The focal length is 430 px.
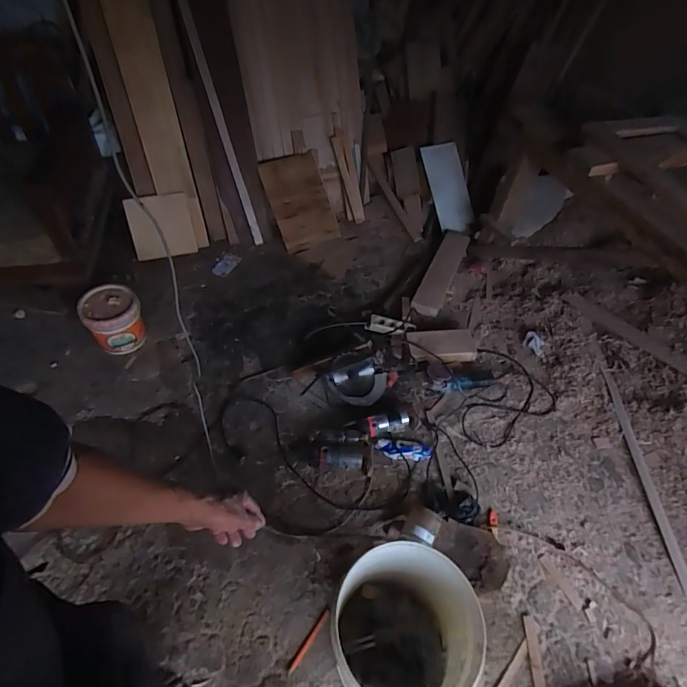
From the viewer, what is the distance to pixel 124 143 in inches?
67.55

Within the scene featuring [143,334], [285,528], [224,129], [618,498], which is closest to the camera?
[285,528]

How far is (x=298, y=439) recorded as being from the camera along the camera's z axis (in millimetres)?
1470

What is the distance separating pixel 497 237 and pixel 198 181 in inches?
52.98

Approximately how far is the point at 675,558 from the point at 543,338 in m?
0.843

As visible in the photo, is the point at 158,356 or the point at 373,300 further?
the point at 373,300

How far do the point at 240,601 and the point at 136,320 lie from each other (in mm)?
983

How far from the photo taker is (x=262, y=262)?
2025 millimetres

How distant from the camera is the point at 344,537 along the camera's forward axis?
129.4 centimetres

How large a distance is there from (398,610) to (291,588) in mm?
300

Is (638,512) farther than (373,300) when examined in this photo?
No

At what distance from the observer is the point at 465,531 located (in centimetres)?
129.1

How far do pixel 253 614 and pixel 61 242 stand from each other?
1341 mm

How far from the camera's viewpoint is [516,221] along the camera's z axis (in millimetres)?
2067

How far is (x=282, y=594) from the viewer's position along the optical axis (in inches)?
46.87

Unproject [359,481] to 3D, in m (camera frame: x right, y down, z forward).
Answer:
(0.051, 0.441, 1.390)

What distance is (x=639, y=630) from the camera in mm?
1197

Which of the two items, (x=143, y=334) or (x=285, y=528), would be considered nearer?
(x=285, y=528)

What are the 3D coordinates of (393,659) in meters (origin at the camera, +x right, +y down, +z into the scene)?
(0.120, 0.757, 1.042)

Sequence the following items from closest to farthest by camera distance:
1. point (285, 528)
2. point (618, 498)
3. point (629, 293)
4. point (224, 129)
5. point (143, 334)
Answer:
point (285, 528) → point (618, 498) → point (143, 334) → point (629, 293) → point (224, 129)

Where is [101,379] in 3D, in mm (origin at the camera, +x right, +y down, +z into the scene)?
(-860, 128, 1544)

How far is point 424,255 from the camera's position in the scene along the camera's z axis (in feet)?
6.961

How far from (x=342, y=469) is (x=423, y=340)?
1.964 feet
